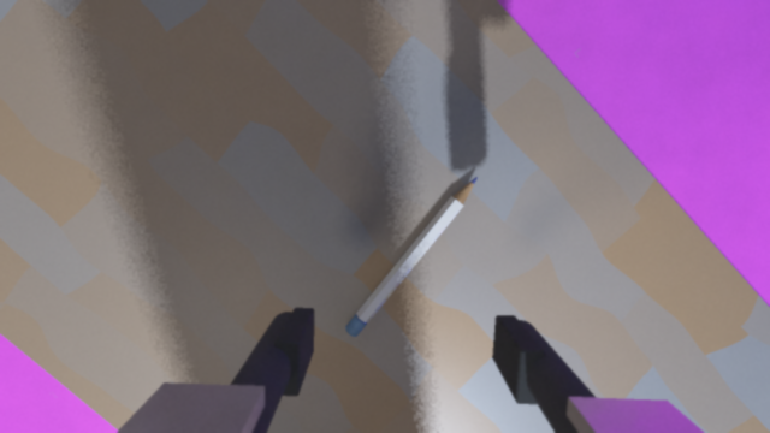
Q1. my fingertips and the pencil: how far apart? Roughly is fine. Spell it out.
A1. Five centimetres.

Q2. how much further forward from the jaw tips to the spot at column 569, row 167
Roughly is fine. Spell it out.
A2. Six centimetres.

Q3. Shift the hand to face the spot at column 341, row 356: how much over and up or down? Roughly is fine. Spell it out.
A3. Left: three centimetres / down: four centimetres.

Q4. The spot at column 634, row 177 sideways from the fingers: how far? Roughly is fine. Spell it out.
A4. Right: eleven centimetres.

Q5. Up or down relative to the camera picture to get the arm pointing at the spot at column 634, row 177?
A5. Up.

Q6. From the camera, how far is the spot at column 341, row 356? Roughly is fine. Spell it out.
A6. Twenty-two centimetres.

